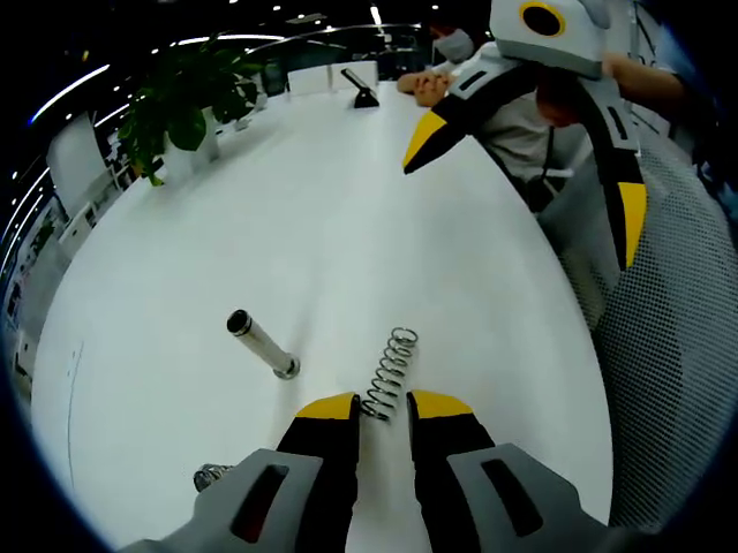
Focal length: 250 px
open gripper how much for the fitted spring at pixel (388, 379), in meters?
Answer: 0.016 m.
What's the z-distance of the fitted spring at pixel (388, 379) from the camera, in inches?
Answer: 5.2 in.
